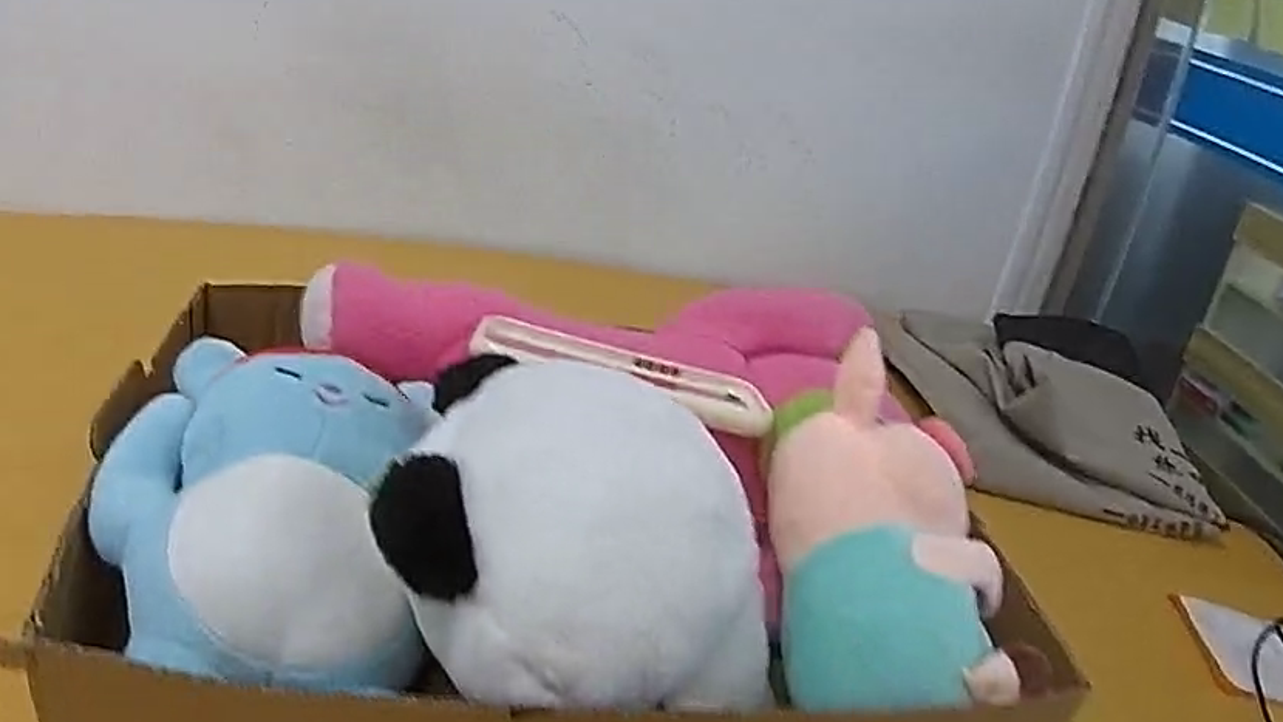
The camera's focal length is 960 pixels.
(1) is the white panda less than 33 centimetres across
Solution: Yes
(2) In this photo, with respect to the grey cloth bag at column 1064, row 435, does the blue bear appear left or right?
Solution: left
(3) The blue bear is where the white panda has to end up. Which way does it move, left or right?
Solution: left
(4) Okay, so there's the grey cloth bag at column 1064, row 435. Is the white panda closer to the camera than that, or farther?
Solution: closer
(5) Tell me whether the grey cloth bag at column 1064, row 435 has to head closer to the camera or farther from the camera to reach the blue bear.
Solution: closer
